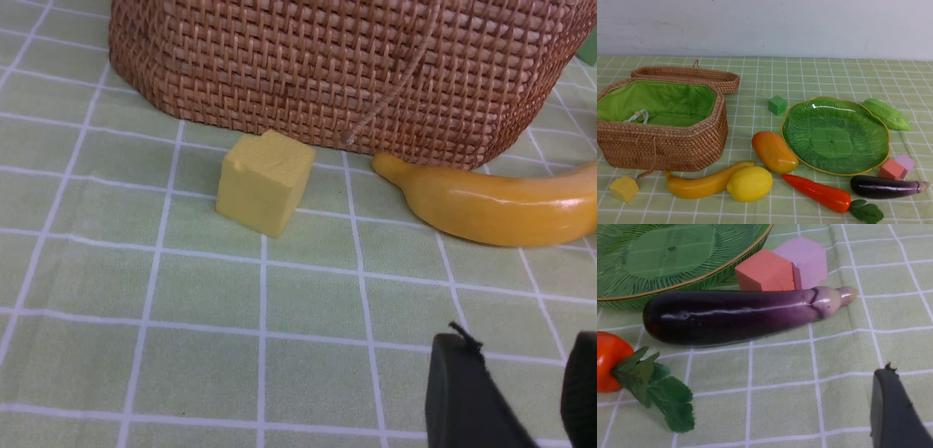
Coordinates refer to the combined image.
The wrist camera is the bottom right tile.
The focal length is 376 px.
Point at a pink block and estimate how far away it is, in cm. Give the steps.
Location: (804, 259)
Opposite edges: (790, 239), (823, 279)
Apparent size = sqrt((823 - 790)**2 + (279 - 239)**2) = 52 px
Actual size ~ 4.7 cm
Distance from the camera = focal length * actual size / apparent size = 376 * 4.7 / 52 = 34.0 cm
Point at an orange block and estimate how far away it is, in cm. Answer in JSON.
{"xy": [764, 272], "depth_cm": 30.7}
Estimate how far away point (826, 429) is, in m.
0.236
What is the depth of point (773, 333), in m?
0.302
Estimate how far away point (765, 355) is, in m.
0.287
